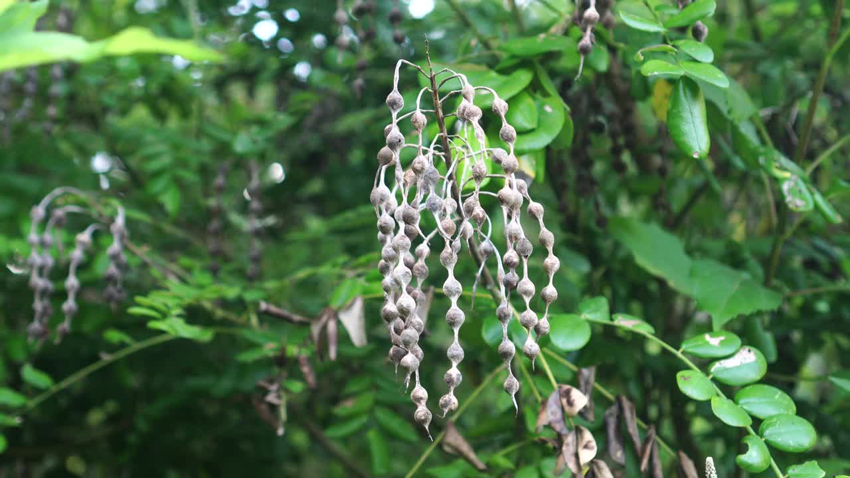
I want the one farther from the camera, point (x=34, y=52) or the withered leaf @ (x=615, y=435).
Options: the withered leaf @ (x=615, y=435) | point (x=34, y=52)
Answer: the withered leaf @ (x=615, y=435)
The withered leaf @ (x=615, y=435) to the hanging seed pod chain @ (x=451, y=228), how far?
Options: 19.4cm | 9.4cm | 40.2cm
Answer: 19.4cm
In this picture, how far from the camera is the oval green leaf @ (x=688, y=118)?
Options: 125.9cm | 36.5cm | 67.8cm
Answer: 67.8cm
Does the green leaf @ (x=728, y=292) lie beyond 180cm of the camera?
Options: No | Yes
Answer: No
